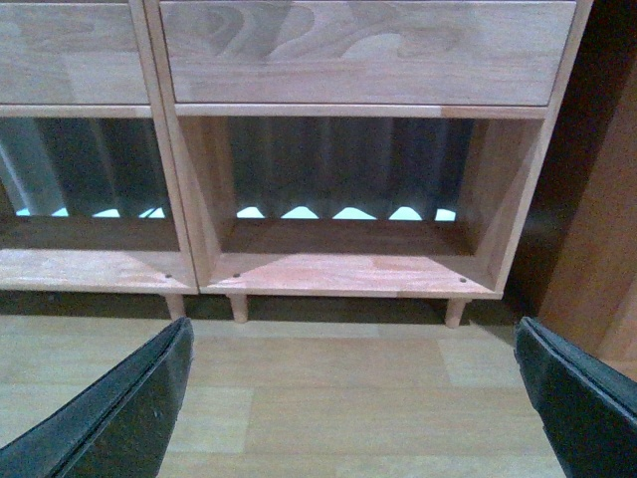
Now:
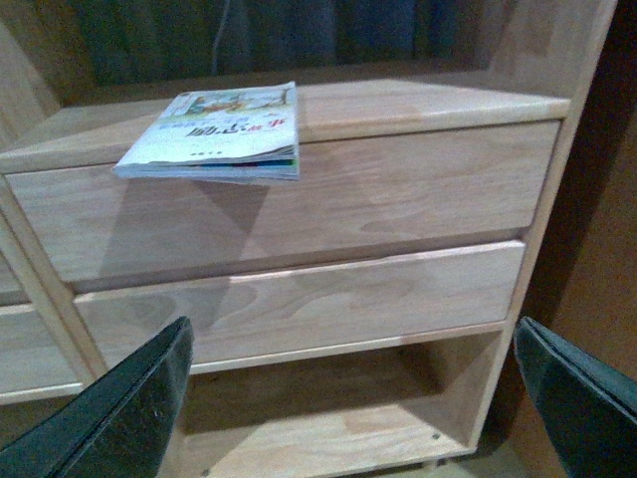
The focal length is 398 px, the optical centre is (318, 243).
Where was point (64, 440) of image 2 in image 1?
on the gripper
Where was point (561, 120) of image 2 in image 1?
out of view
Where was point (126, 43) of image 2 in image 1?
hidden
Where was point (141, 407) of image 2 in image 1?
on the gripper
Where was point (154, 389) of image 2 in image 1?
on the gripper
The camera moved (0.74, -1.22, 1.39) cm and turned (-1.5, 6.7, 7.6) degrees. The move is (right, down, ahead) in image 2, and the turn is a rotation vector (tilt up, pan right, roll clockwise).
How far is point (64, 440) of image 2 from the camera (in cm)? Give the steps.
Match in image 1: it moves with the camera, so can't triangulate
Estimated depth ≈ 6.1 cm
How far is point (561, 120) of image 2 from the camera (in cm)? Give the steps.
Match in image 1: out of view, so can't triangulate
Estimated depth ≈ 41.4 cm
